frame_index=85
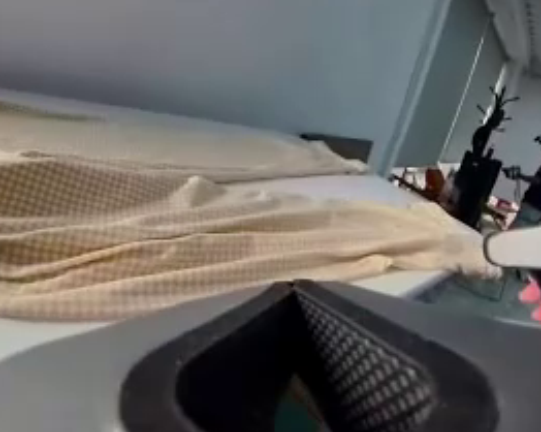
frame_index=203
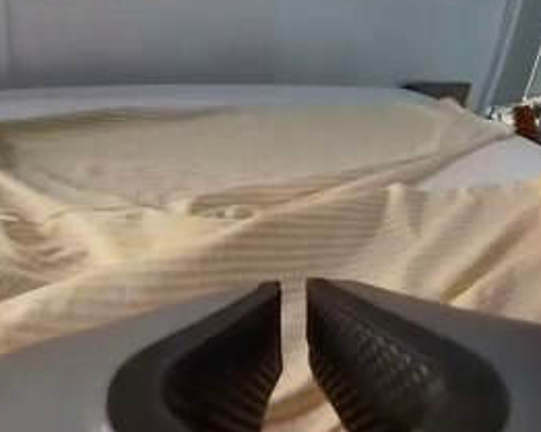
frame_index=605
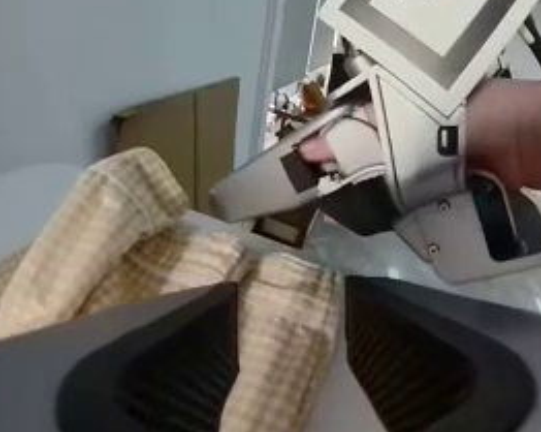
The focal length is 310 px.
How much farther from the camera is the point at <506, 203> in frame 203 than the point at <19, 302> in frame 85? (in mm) 141 mm
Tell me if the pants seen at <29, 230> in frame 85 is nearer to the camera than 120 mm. no
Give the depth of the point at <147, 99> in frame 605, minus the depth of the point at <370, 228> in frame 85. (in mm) 224 mm
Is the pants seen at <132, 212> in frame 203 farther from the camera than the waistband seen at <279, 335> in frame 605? yes
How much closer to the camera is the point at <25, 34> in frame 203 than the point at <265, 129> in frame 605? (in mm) 1061 mm
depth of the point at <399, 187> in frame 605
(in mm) 113 mm
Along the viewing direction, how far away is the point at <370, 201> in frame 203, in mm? 259 mm
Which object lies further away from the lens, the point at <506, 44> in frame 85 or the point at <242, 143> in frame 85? the point at <506, 44> in frame 85
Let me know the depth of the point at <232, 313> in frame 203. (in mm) 90 mm
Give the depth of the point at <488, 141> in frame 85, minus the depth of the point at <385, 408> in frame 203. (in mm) 2466 mm
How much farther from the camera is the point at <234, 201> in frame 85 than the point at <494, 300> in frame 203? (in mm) 177 mm
